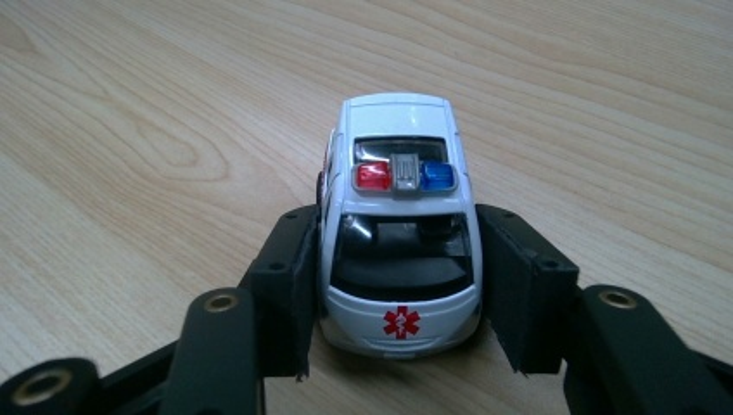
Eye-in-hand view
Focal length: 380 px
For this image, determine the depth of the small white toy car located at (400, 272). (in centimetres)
Estimated at 7.6 centimetres.

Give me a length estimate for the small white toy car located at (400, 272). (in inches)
Probably 2.4 inches.

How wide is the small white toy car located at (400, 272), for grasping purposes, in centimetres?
3.3 centimetres, roughly.

